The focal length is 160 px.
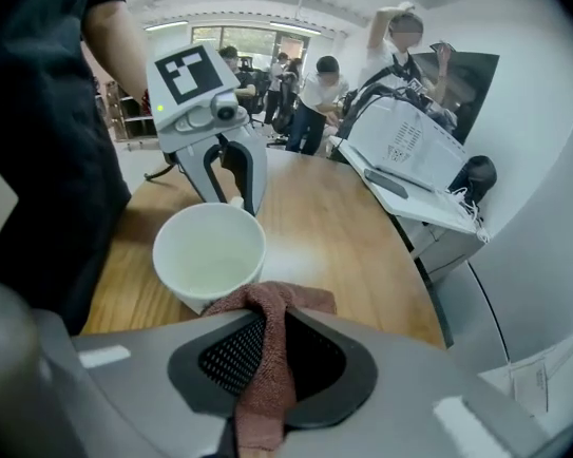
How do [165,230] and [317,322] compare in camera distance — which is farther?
[165,230]

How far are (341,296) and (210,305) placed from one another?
183 millimetres

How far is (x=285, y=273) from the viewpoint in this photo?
0.731 ft

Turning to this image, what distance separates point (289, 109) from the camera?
2.070 m

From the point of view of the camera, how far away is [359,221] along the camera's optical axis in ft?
1.160

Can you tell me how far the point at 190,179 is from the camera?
15.1 centimetres

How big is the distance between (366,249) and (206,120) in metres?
0.329

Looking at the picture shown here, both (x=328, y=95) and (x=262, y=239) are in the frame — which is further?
(x=328, y=95)

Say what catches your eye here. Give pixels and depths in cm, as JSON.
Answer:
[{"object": "cloth", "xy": [268, 341], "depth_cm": 9.1}]

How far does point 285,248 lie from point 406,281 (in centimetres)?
25.2

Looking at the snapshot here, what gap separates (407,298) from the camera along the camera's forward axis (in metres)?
0.243

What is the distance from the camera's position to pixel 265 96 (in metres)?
2.734

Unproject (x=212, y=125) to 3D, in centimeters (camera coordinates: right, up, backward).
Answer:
(-7.8, 11.3, -14.3)

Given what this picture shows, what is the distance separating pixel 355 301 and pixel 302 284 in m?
0.086

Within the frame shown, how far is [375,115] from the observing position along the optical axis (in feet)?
1.624

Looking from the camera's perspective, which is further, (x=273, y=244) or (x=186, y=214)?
(x=273, y=244)

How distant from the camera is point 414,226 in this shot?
4.496 ft

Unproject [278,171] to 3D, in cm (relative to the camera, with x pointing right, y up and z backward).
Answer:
(-2.2, 15.7, -41.8)
